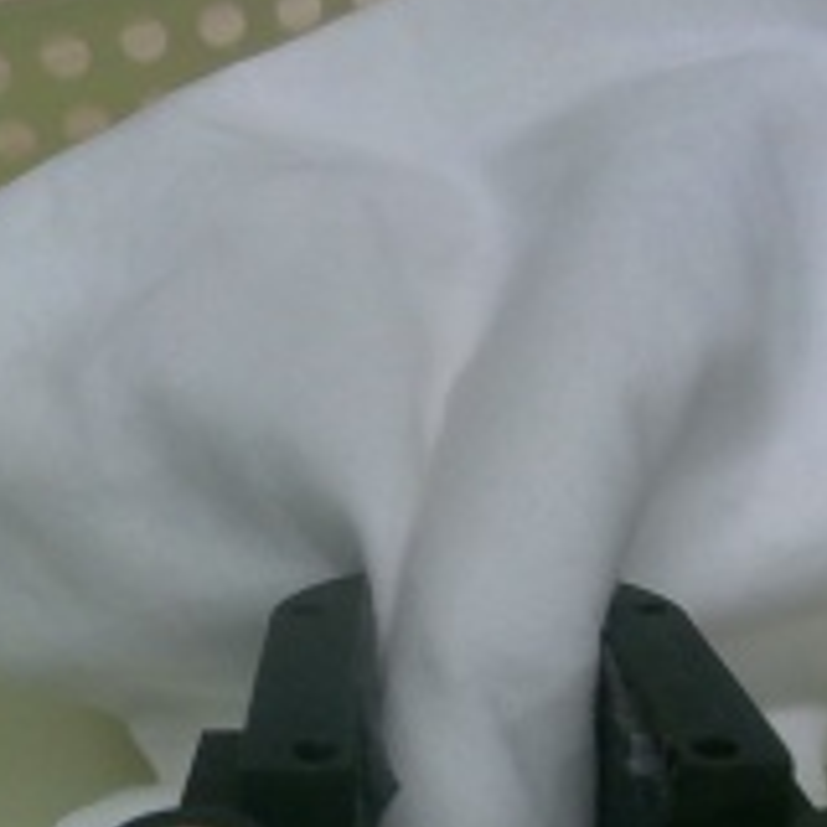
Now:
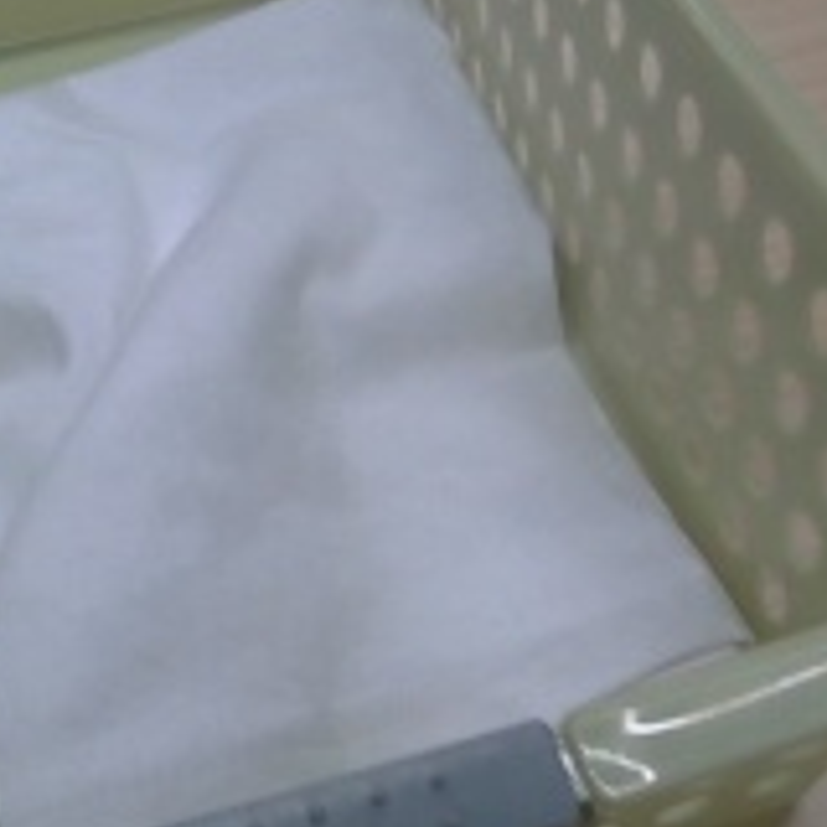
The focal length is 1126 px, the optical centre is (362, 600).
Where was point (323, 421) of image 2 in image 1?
out of view
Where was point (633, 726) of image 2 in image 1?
out of view
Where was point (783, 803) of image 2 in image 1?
out of view
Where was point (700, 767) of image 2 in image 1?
out of view
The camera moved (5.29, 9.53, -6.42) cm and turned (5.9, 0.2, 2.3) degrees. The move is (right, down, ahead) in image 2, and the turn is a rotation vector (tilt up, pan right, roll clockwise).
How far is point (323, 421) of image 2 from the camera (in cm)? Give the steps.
Match in image 1: out of view, so can't triangulate
Estimated depth ≈ 20.8 cm
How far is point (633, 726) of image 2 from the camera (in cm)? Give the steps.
Match in image 1: out of view, so can't triangulate
Estimated depth ≈ 10.8 cm
